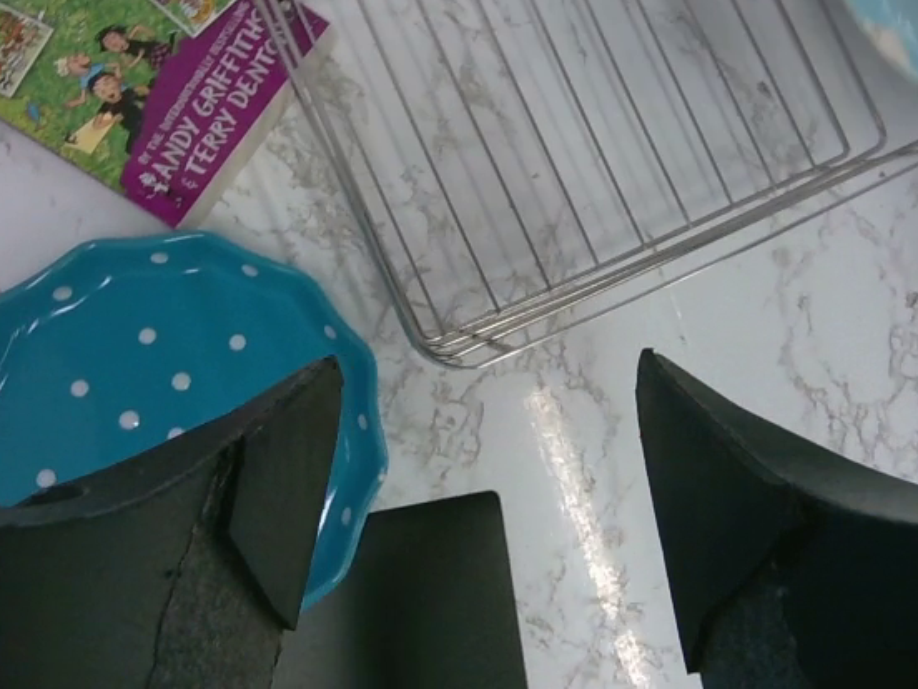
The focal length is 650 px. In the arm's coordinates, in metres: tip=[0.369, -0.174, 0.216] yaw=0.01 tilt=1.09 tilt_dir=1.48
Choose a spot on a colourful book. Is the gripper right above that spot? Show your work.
Colourful book: pixel (112, 35)
Going straight down, the gripper lands at: (418, 402)
Error right in the picture ≈ -0.153 m
Error up in the picture ≈ 0.171 m
Picture right, in the arm's axes = (cos(yaw), sin(yaw)) = (cos(0.01), sin(0.01)) = (1.000, 0.010)
Picture up, in the arm's axes = (-sin(yaw), cos(yaw)) = (-0.010, 1.000)
Move = error right · picture right + error up · picture up = -0.153 · (1.000, 0.010) + 0.171 · (-0.010, 1.000) = (-0.155, 0.169) m
New position = tip + move = (0.369, -0.174) + (-0.155, 0.169) = (0.214, -0.005) m
Length of the move = √((-0.155)² + 0.169²) = 0.229 m
Lined up (within 0.02 m)? 0.229 ≥ 0.02, so no
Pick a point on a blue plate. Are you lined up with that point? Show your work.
Blue plate: pixel (142, 338)
Going straight down, the gripper lands at: (418, 402)
Error right in the picture ≈ -0.134 m
Error up in the picture ≈ 0.028 m
Picture right, in the arm's axes = (cos(yaw), sin(yaw)) = (cos(0.01), sin(0.01)) = (1.000, 0.010)
Picture up, in the arm's axes = (-sin(yaw), cos(yaw)) = (-0.010, 1.000)
Move = error right · picture right + error up · picture up = -0.134 · (1.000, 0.010) + 0.028 · (-0.010, 1.000) = (-0.134, 0.027) m
New position = tip + move = (0.369, -0.174) + (-0.134, 0.027) = (0.235, -0.147) m
Length of the move = √((-0.134)² + 0.027²) = 0.137 m
Lined up (within 0.02 m)? 0.137 ≥ 0.02, so no
